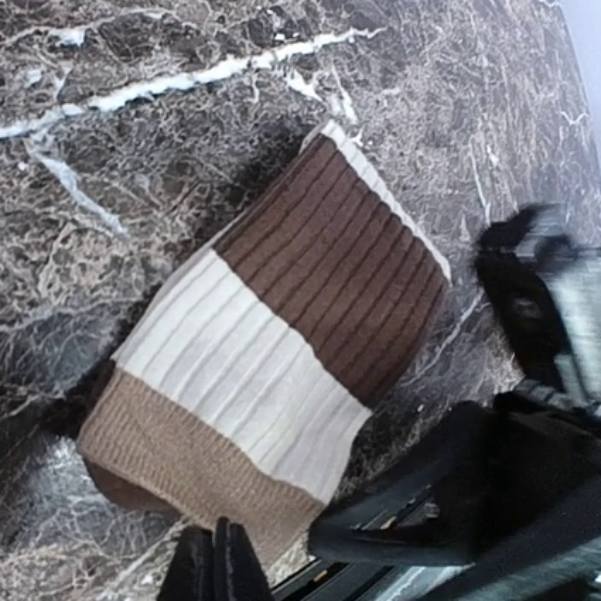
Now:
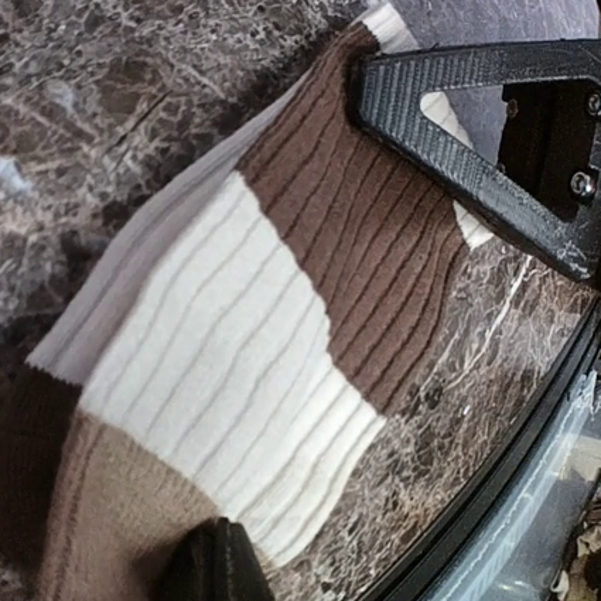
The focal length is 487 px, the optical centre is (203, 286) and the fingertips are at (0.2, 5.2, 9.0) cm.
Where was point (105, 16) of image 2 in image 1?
[165, 136]
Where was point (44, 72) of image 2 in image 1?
[133, 169]
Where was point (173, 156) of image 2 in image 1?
[202, 217]
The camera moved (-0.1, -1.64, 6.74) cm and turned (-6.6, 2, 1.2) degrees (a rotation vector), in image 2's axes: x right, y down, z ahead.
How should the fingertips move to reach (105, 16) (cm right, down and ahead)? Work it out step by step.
Match in image 1: (165, 136)
Lens distortion: too large to triangulate
Depth by eye: about 7.7 cm
Right of the camera: about -1.8 cm
Down from the camera: about -4.9 cm
Offset = (right, down, depth) - fingertips = (-1.8, -4.9, 7.7) - (0.2, 5.2, 9.0) = (-2.0, -10.1, -1.3) cm
If I closed now, would that point be between the fingertips? no
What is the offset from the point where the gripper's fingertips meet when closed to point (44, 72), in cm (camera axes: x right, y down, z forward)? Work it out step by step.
Match in image 1: (133, 169)
Lens distortion: too large to triangulate
Depth by eye: about 7.3 cm
Right of the camera: about -2.6 cm
Down from the camera: about -3.5 cm
Offset = (right, down, depth) - fingertips = (-2.6, -3.5, 7.3) - (0.2, 5.2, 9.0) = (-2.8, -8.7, -1.7) cm
If I closed now, would that point be between the fingertips? no
